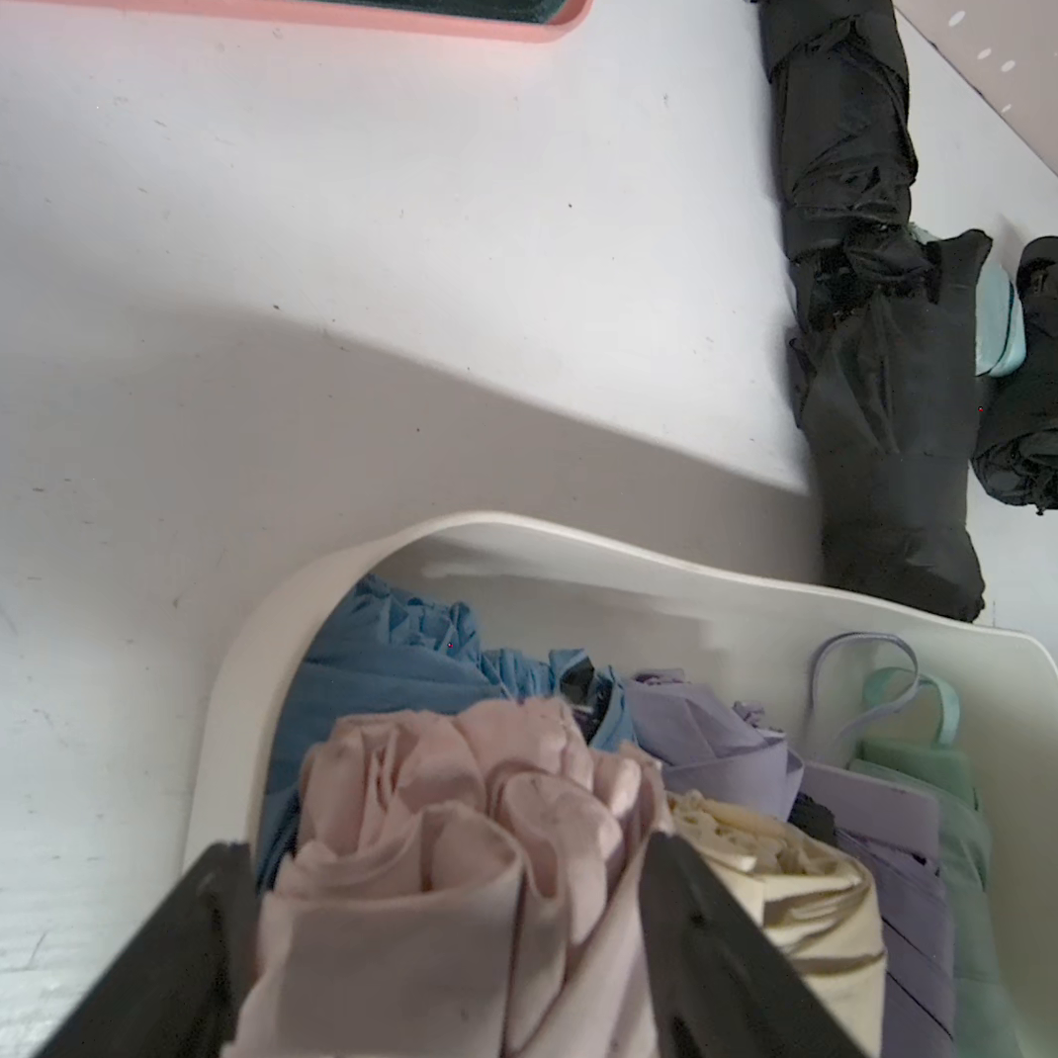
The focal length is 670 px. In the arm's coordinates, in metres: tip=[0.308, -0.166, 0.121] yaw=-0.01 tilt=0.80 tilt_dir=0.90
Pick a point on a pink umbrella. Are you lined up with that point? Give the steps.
Pink umbrella: pixel (438, 894)
Where the gripper would land if lowered straight down: (359, 806)
Offset right in the image ~ 0.006 m
Offset up in the image ~ -0.010 m
Image right, in the arm's axes = (cos(yaw), sin(yaw)) = (cos(-0.01), sin(-0.01)) = (1.000, -0.010)
Image up, in the arm's axes = (-sin(yaw), cos(yaw)) = (0.010, 1.000)
Move = offset right * image right + offset up * image up = 0.006 * (1.000, -0.010) + (-0.010) * (0.010, 1.000) = (0.006, -0.010) m
Goal = tip + move = (0.308, -0.166) + (0.006, -0.010) = (0.314, -0.176) m
Length of the move = sqrt(0.006**2 + (-0.010)**2) = 0.012 m
Lined up (within 0.02 m)? 0.012 < 0.02, so yes
